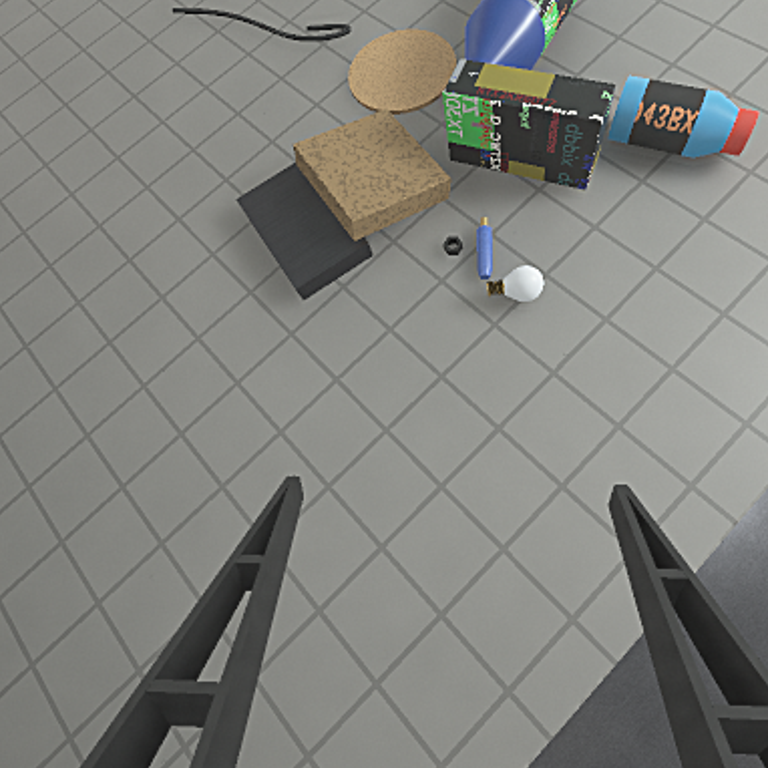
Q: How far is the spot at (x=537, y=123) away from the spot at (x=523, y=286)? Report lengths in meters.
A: 0.12 meters
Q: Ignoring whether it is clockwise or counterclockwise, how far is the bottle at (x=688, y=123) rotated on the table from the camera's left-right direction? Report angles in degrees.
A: 25 degrees
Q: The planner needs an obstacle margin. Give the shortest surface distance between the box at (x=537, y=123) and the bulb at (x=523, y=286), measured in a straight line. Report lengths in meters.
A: 0.09 meters
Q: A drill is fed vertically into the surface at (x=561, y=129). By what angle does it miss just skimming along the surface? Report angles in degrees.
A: 0 degrees
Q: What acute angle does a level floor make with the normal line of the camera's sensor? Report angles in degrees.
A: 67 degrees
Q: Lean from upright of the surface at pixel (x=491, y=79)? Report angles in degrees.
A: 90 degrees
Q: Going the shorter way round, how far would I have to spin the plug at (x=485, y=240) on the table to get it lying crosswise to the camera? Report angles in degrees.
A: 87 degrees
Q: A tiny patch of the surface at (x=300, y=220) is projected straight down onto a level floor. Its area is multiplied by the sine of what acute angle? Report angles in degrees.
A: 90 degrees
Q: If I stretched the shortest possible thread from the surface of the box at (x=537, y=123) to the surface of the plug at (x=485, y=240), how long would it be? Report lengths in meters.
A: 0.05 meters
